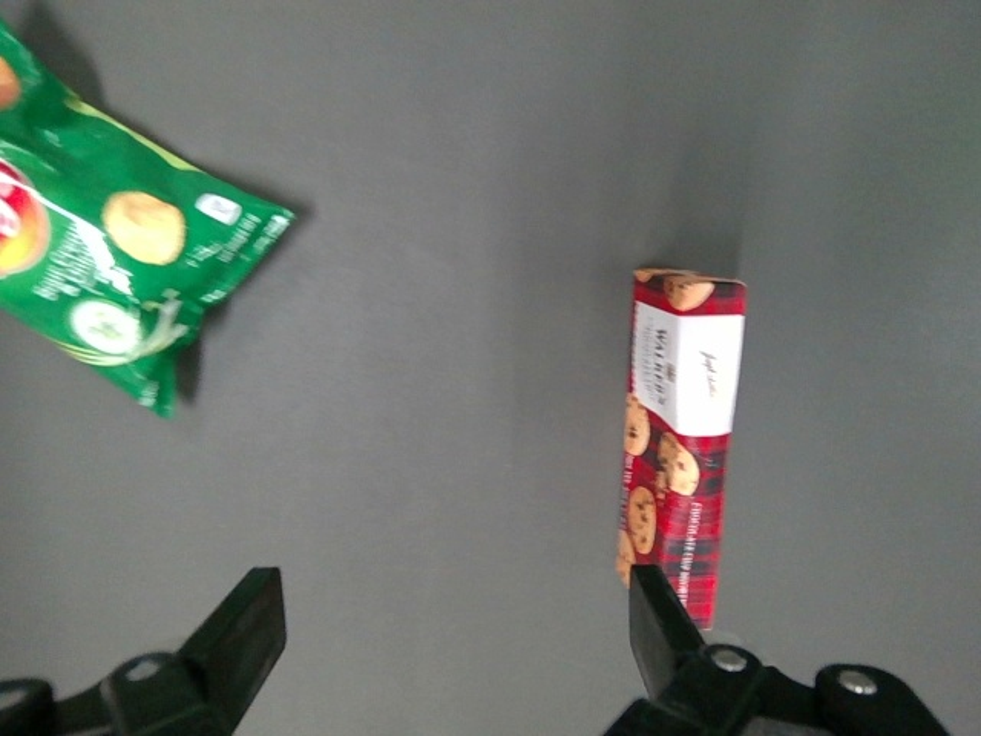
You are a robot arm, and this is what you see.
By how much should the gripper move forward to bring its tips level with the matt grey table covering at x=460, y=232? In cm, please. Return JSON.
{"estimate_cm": 26.6}
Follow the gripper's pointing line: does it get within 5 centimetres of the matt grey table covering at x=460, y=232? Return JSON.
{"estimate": false}
